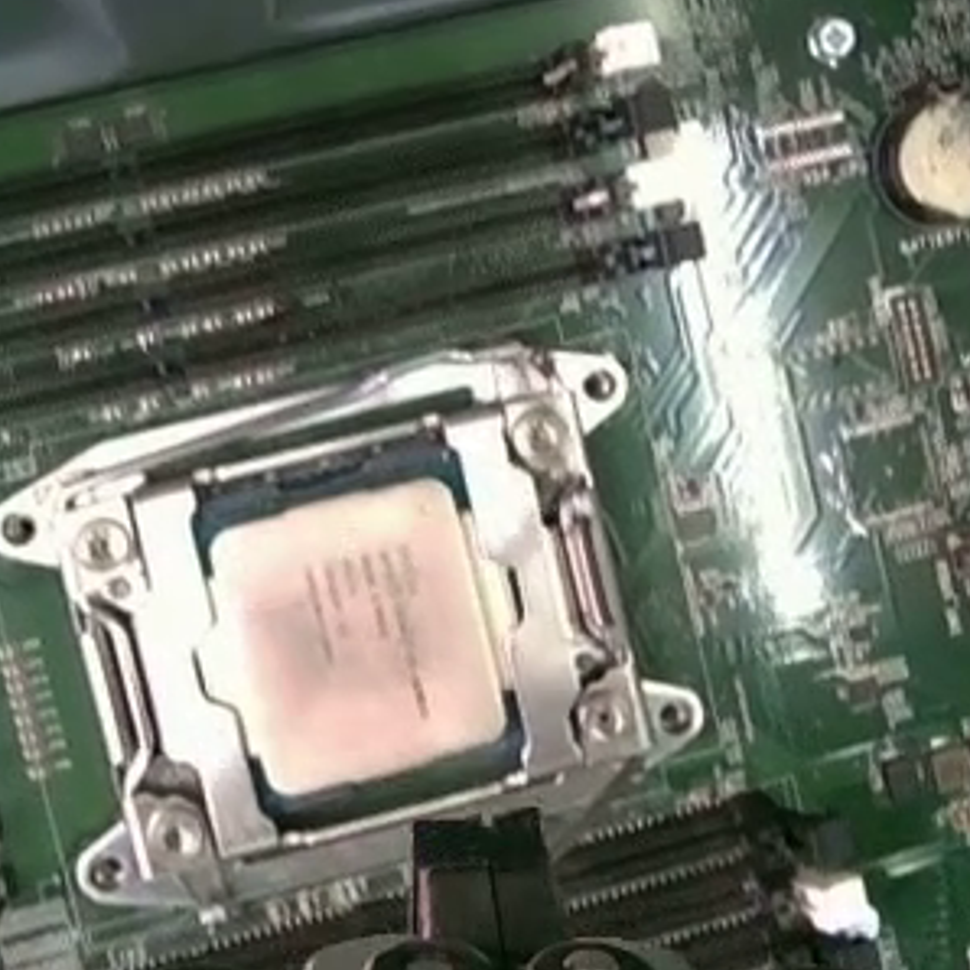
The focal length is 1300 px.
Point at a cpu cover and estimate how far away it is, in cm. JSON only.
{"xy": [128, 694], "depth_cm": 19.8}
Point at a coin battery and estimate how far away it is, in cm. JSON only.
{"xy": [952, 157], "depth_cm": 21.1}
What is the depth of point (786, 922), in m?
0.201
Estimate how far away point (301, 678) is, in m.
0.197
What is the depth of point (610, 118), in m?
0.199
